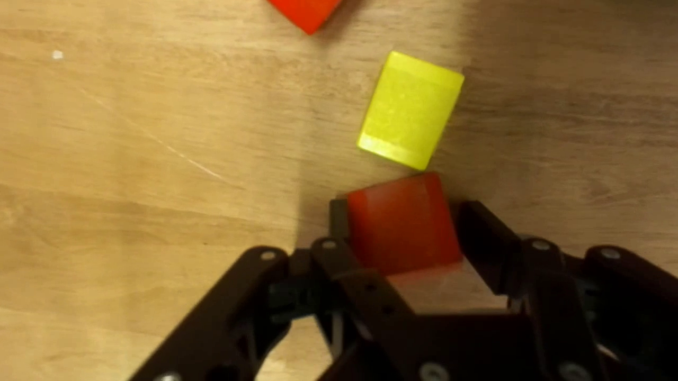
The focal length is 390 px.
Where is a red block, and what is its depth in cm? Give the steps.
Location: (403, 227)
Edge pixels: (388, 183), (411, 271)
Size in pixels = √((411 - 388)² + (271 - 183)²) = 91 px
Actual size ≈ 3.7 cm
Distance from the camera = focal length × actual size / size in pixels = 390 × 3.7 / 91 = 15.9 cm
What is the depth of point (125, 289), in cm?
20.8
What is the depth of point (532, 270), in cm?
10.4
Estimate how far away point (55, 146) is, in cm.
19.1
